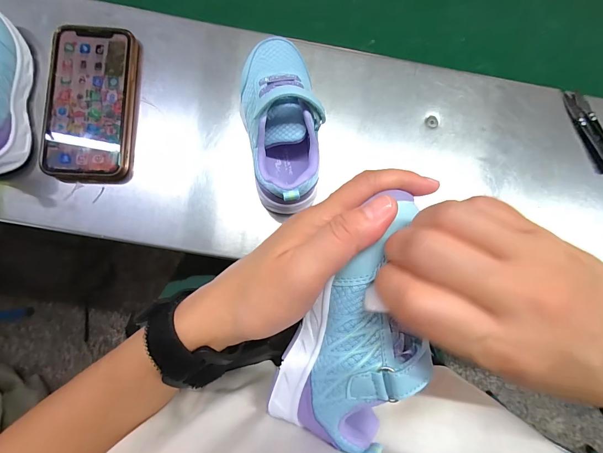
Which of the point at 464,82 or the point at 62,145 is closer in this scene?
the point at 62,145

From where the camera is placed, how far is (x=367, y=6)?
36.6 cm

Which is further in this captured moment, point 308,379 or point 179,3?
point 179,3

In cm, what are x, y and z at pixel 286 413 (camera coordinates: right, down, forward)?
(-0.9, 11.5, 19.1)

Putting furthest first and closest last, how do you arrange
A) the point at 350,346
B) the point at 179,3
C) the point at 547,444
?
the point at 179,3 > the point at 547,444 > the point at 350,346

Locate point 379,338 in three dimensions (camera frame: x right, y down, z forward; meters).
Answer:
(0.041, 0.059, 0.165)

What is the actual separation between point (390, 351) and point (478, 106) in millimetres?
297

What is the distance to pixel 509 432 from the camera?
0.202m

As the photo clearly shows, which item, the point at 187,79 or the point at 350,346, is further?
the point at 187,79

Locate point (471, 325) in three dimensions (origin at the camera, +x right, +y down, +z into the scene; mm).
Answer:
(62, 36, 114)

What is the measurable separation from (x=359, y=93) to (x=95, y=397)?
339 millimetres

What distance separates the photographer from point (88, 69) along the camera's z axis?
0.307 metres

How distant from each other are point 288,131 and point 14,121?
0.844 feet

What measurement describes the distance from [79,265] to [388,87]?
1.046 meters

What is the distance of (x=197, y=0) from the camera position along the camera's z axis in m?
0.366

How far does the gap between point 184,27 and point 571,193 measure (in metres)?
0.451

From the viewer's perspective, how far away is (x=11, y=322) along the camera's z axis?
973 millimetres

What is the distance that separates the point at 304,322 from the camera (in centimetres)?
18.9

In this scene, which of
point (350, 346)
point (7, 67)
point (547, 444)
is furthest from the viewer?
point (7, 67)

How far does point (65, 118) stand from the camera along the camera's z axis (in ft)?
0.986

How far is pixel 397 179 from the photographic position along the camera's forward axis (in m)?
0.174

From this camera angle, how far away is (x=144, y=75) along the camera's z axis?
0.322m

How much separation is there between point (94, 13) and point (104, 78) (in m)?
0.091
